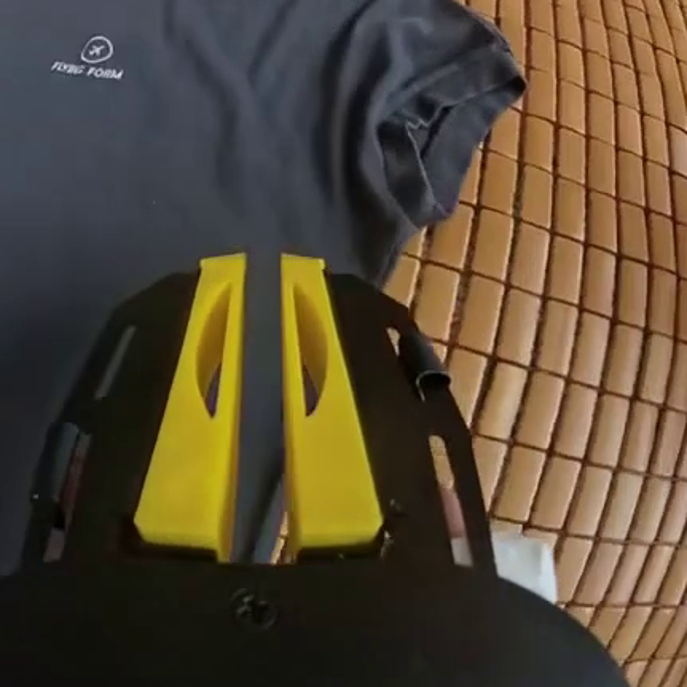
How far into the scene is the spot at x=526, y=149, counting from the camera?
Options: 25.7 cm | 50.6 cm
25.7 cm
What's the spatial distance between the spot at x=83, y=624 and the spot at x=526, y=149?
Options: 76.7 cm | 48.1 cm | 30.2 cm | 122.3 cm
30.2 cm
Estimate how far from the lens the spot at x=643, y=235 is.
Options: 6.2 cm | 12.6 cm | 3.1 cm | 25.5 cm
25.5 cm
